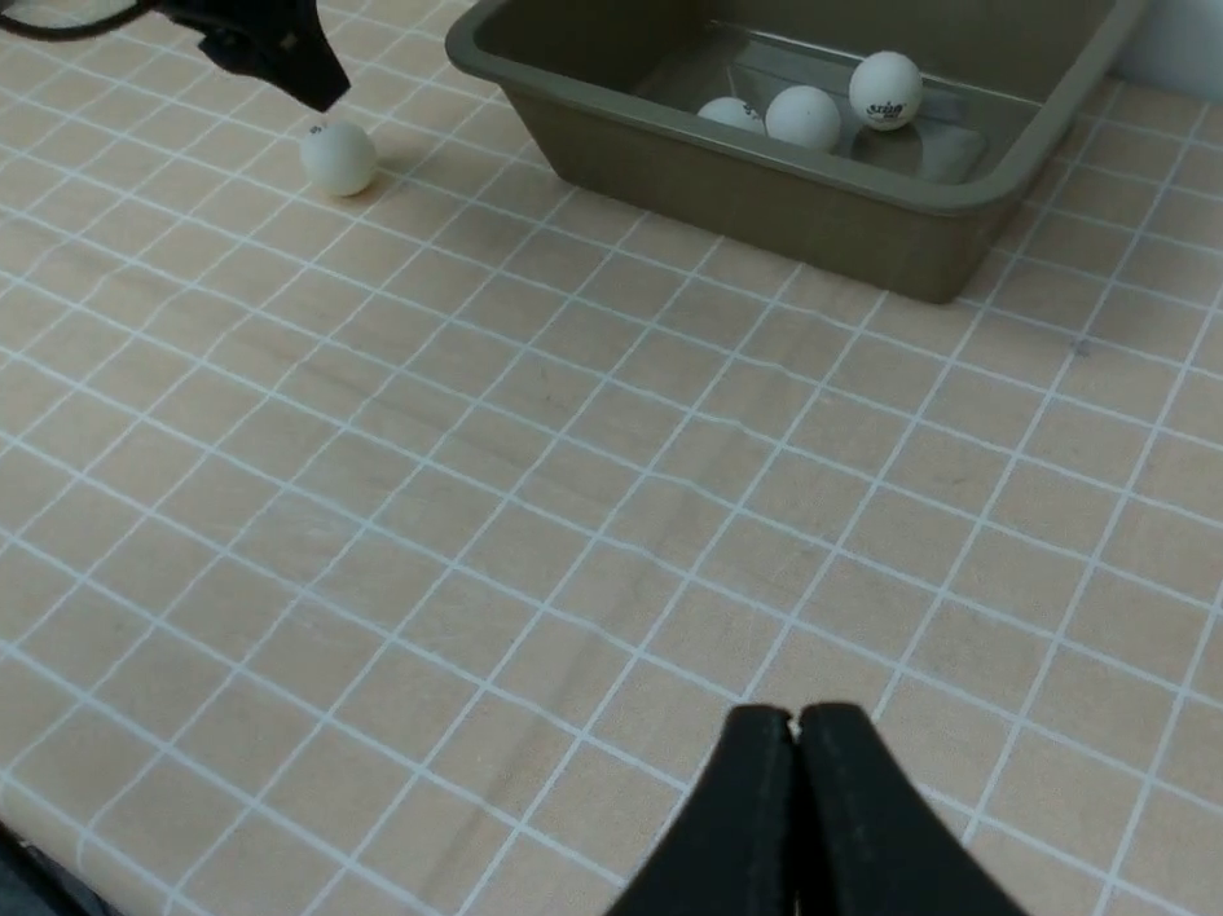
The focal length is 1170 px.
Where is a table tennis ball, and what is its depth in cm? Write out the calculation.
Position in the image: (803, 118)
Edge pixels: (769, 107), (841, 125)
Size in the image = sqrt((841 - 769)^2 + (125 - 107)^2) = 74 px
True size: about 3.9 cm
Distance from the camera = focal length * true size / size in the image = 1170 * 3.9 / 74 = 61.7 cm
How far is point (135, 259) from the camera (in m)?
0.641
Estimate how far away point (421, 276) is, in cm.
61.5
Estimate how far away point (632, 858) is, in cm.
41.6
